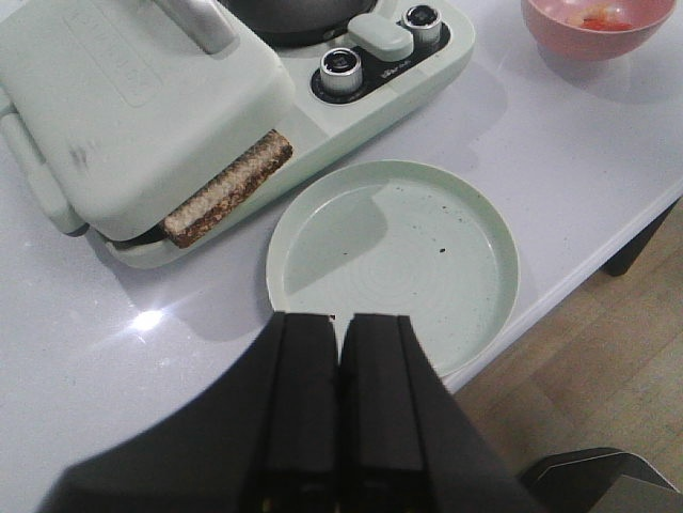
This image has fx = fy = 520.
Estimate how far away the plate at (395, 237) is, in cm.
38.5
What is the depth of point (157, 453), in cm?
6.8
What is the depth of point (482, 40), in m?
0.530
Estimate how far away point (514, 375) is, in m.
1.108
